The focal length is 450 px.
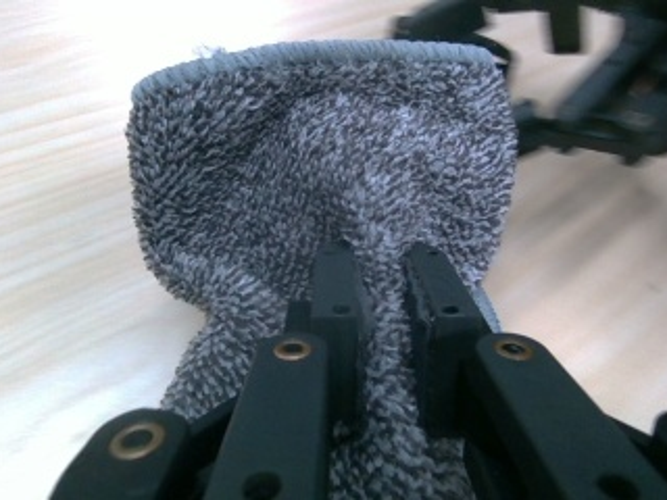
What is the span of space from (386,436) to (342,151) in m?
0.060

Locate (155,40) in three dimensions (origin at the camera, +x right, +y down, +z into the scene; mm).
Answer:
(-95, -112, 241)

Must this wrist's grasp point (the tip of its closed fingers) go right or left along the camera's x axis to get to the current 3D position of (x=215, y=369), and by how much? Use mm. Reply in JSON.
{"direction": "left", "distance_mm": 34}

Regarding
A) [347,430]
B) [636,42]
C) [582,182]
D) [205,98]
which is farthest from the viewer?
[582,182]

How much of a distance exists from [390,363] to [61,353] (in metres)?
0.134

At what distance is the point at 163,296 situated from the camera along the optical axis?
0.178 m

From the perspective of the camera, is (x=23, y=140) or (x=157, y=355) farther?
(x=23, y=140)

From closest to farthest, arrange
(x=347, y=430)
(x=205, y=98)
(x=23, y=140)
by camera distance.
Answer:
(x=347, y=430)
(x=205, y=98)
(x=23, y=140)

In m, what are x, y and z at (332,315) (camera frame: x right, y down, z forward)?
(0.000, 0.011, 0.074)

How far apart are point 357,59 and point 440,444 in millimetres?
82

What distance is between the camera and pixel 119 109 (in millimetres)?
216

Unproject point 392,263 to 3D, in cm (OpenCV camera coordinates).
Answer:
(1.3, 0.3, 9.8)

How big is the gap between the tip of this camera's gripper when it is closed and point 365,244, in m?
0.017

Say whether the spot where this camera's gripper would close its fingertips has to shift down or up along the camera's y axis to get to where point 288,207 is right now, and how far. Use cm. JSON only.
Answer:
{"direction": "up", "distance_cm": 1.8}

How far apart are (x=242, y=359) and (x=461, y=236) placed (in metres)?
0.058

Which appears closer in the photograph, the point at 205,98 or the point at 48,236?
the point at 205,98

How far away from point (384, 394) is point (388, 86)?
68mm

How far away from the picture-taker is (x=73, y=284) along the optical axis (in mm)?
174

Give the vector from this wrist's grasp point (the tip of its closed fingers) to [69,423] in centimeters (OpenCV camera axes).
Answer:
(-9.9, 5.1, 3.8)

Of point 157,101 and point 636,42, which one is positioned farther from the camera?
point 636,42

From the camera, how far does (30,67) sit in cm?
21.8

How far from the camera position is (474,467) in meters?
0.071

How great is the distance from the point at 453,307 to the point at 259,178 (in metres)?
0.056

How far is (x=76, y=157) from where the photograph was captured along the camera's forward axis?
19.9cm

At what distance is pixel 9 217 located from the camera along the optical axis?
0.181 metres

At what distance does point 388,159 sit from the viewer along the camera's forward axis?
0.337 feet

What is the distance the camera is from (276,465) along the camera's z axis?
4.9 cm
